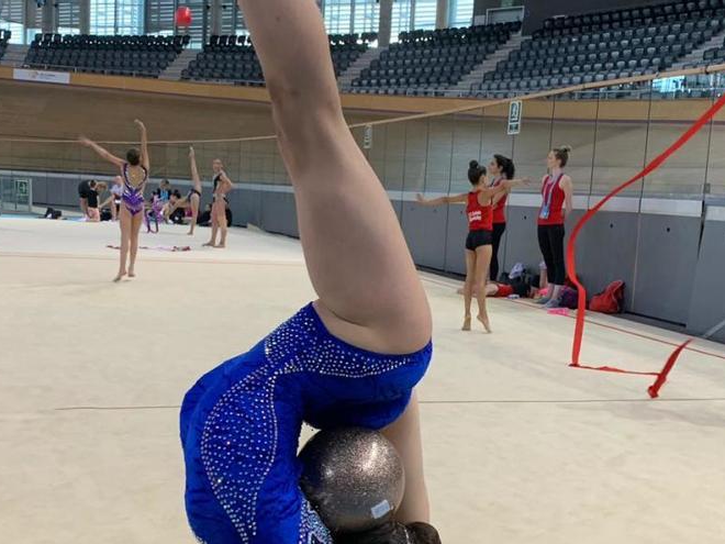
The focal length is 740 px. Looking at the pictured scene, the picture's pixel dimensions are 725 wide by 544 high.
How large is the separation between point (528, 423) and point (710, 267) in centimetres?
424

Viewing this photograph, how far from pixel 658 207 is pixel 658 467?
17.8ft

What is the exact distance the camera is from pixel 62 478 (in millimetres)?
2900

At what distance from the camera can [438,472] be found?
3.20m

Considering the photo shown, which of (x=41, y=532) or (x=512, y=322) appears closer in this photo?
(x=41, y=532)

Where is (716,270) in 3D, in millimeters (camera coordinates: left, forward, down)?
(-3454, 7265, -11)

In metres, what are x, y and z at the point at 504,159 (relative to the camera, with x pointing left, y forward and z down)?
(-1.54, 8.01, -1.21)

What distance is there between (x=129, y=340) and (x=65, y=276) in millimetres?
4025

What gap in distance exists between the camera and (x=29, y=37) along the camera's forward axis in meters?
34.6

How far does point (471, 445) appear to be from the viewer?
359 centimetres

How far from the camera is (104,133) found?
27.8 m

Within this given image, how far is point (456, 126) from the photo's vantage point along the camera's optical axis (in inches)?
489

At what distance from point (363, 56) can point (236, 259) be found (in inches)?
726

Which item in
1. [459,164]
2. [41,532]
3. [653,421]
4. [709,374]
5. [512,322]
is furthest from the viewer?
[459,164]

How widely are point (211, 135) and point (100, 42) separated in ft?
25.2

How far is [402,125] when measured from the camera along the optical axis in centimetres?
1431

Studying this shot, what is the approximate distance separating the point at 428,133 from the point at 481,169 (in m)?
6.52

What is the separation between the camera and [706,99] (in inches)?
326

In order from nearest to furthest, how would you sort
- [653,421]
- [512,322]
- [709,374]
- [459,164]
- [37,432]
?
1. [37,432]
2. [653,421]
3. [709,374]
4. [512,322]
5. [459,164]

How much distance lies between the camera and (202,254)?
42.8 feet

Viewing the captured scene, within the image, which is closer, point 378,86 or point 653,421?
point 653,421

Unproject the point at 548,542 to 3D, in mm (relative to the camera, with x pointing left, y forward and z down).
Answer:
(-654, 2602, 950)

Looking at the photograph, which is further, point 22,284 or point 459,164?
point 459,164
